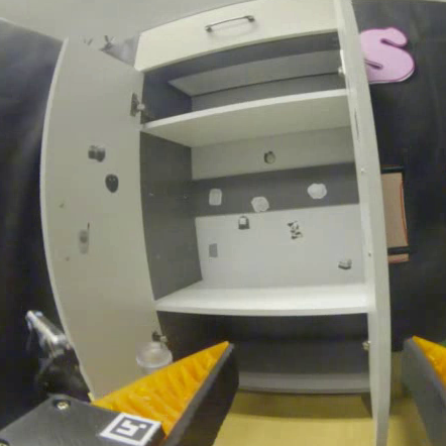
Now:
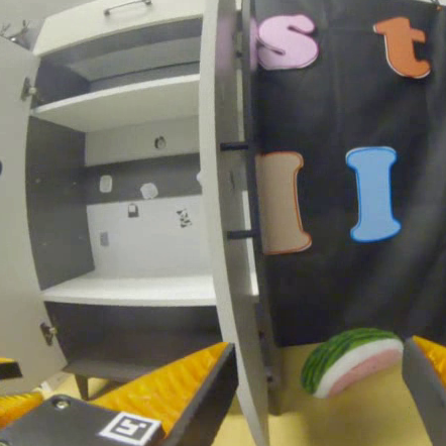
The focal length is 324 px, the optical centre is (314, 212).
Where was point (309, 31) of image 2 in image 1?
[402, 44]
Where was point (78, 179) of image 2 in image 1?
[187, 192]
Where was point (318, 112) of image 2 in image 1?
[420, 125]
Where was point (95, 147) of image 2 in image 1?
[202, 162]
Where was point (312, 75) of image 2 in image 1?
[410, 88]
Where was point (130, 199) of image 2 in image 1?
[240, 212]
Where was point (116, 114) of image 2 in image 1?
[225, 129]
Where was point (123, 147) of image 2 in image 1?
[231, 162]
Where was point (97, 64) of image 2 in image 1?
[199, 80]
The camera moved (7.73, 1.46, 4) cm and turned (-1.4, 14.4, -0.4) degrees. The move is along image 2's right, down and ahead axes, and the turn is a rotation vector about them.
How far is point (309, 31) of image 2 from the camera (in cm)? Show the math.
Same point in image 1: (402, 44)
Lens distortion: too large to triangulate
Depth by eye ~ 88.4 cm
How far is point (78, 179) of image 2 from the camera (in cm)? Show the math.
Same point in image 1: (187, 192)
Lens distortion: too large to triangulate
Depth by eye ~ 71.1 cm
